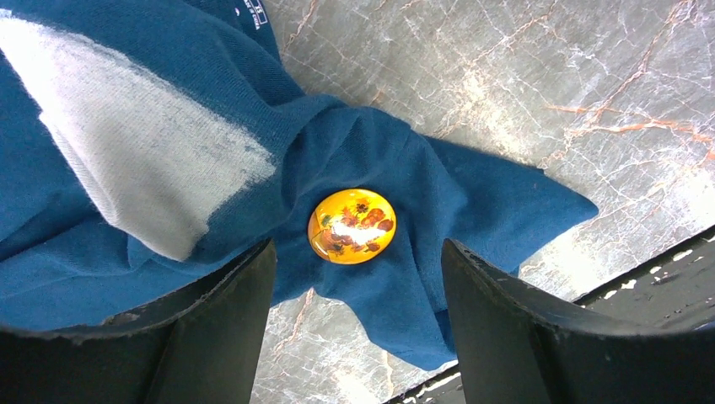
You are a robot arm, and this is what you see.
| camera depth of the garment at (177,156) (inches) | 4 |
| L/R of the garment at (177,156) w.r.t. gripper | left |
